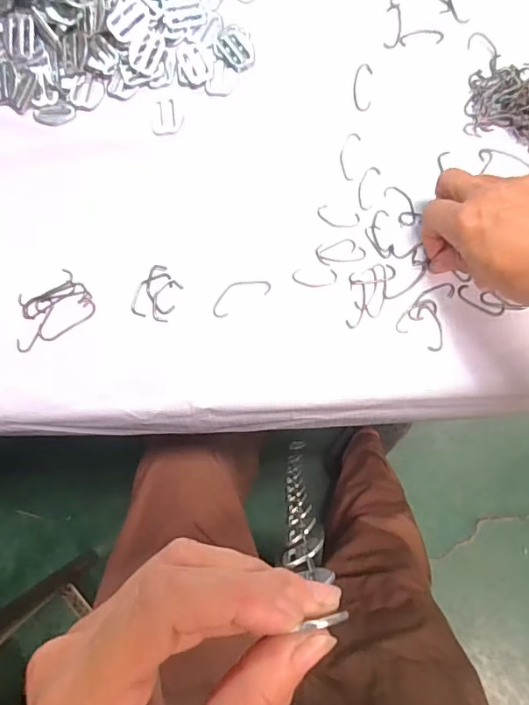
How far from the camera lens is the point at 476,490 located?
109.4 cm

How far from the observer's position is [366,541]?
2.288 feet

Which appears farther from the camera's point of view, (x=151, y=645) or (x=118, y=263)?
(x=118, y=263)

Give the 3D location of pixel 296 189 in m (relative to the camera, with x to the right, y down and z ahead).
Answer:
(0.024, -0.122, 0.382)

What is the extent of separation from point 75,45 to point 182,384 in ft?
0.91

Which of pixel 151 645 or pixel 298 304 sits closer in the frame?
pixel 151 645

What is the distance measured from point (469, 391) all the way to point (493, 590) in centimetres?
90.8

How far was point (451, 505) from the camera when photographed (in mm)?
1081

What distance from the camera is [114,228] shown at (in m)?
0.39

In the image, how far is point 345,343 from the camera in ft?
1.19

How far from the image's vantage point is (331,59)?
0.39m

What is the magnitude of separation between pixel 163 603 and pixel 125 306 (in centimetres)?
26.9

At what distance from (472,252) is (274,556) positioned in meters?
0.90

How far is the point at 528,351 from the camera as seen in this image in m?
0.35

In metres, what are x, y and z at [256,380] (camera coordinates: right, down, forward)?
(-0.006, 0.020, 0.366)

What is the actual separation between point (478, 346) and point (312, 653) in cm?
26.2

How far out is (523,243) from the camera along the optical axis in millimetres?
276

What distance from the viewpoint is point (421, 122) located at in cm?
38.3

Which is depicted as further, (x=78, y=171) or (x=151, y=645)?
(x=78, y=171)

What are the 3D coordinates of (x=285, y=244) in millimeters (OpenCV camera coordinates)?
(16, -80, 376)

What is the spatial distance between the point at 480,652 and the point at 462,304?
989mm
